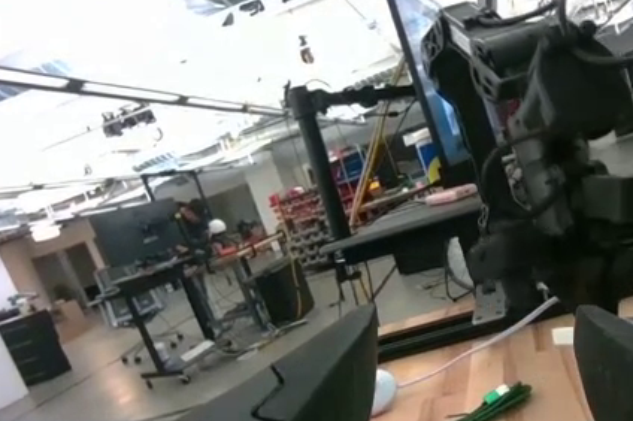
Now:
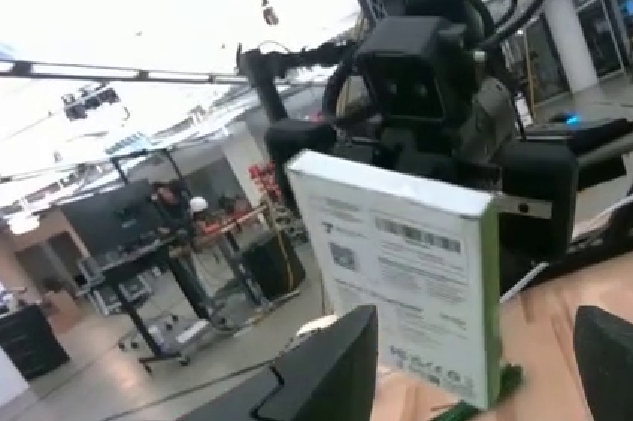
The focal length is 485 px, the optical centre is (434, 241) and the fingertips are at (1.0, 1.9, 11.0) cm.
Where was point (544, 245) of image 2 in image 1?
[555, 273]
